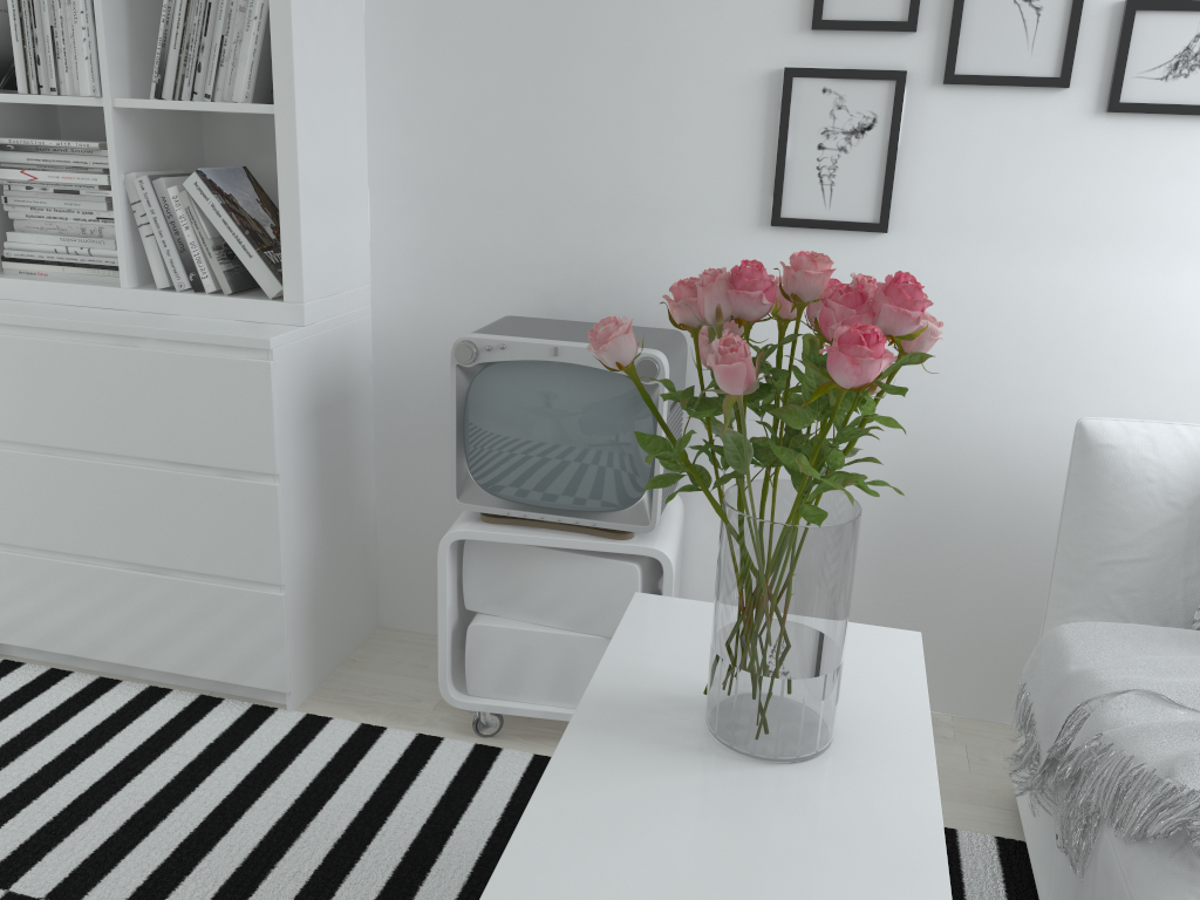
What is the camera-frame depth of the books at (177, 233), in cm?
222.6
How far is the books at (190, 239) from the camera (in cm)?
222.5
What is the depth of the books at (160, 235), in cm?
224.8
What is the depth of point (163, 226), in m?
2.17
